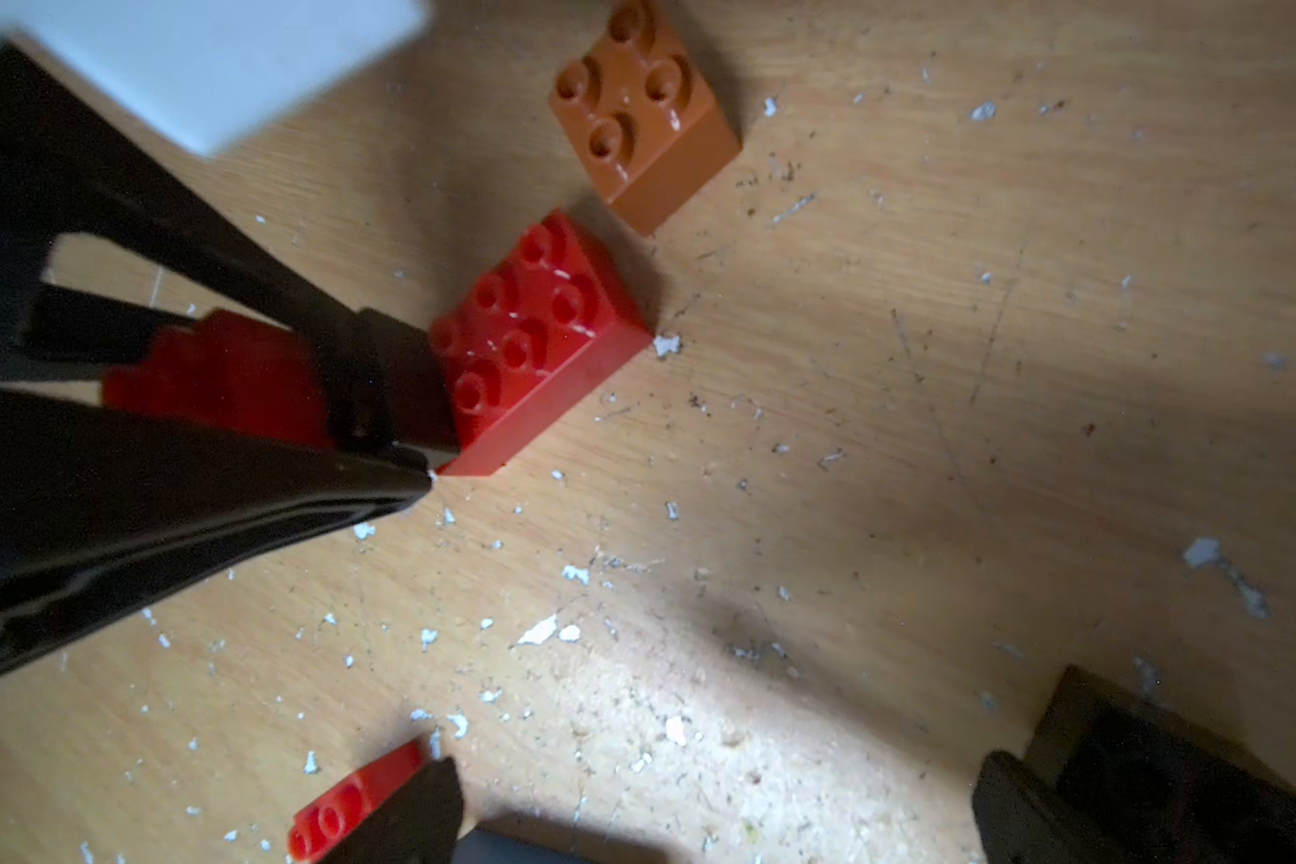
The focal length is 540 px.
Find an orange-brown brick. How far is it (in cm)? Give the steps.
Position in the image: (632, 102)
Edges: (578, 154), (702, 78)
Size in the image = √((702 − 578)² + (154 − 78)²) = 145 px
Real size ≈ 3.1 cm
Depth = focal length × real size ÷ size in the image = 540 × 3.1 ÷ 145 = 11.5 cm
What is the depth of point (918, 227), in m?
0.117
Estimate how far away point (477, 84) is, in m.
0.158
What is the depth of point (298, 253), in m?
0.185
